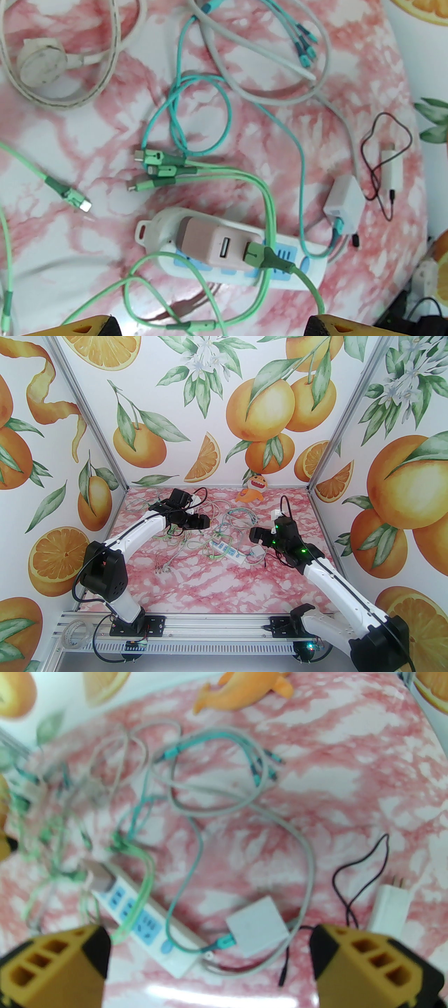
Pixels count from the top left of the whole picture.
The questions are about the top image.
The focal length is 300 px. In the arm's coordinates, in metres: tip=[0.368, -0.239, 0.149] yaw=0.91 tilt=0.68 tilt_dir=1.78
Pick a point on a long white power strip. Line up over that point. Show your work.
Long white power strip: at (157, 227)
Spot straight below the gripper: (108, 248)
Offset right in the image ≈ 0.033 m
Offset up in the image ≈ 0.017 m
Image right, in the arm's axes = (cos(yaw), sin(yaw)) = (cos(0.91), sin(0.91)) = (0.614, 0.790)
Image up, in the arm's axes = (-sin(yaw), cos(yaw)) = (-0.790, 0.614)
Move = offset right × image right + offset up × image up = 0.033 × (0.614, 0.790) + 0.017 × (-0.790, 0.614) = (0.007, 0.037) m
Goal = tip + move = (0.368, -0.239) + (0.007, 0.037) = (0.375, -0.202) m
Distance to move = √(0.007² + 0.037²) = 0.038 m
Already lined up (within 0.02 m)? 0.038 ≥ 0.02, so no
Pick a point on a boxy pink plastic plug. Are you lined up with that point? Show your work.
Boxy pink plastic plug: at (210, 246)
Spot straight below the gripper: (108, 248)
Offset right in the image ≈ 0.047 m
Offset up in the image ≈ 0.011 m
Image right, in the arm's axes = (cos(yaw), sin(yaw)) = (cos(0.91), sin(0.91)) = (0.614, 0.790)
Image up, in the arm's axes = (-sin(yaw), cos(yaw)) = (-0.790, 0.614)
Move = offset right × image right + offset up × image up = 0.047 × (0.614, 0.790) + 0.011 × (-0.790, 0.614) = (0.020, 0.044) m
Goal = tip + move = (0.368, -0.239) + (0.020, 0.044) = (0.388, -0.195) m
Distance to move = √(0.020² + 0.044²) = 0.048 m
Lined up (within 0.02 m)? 0.048 ≥ 0.02, so no
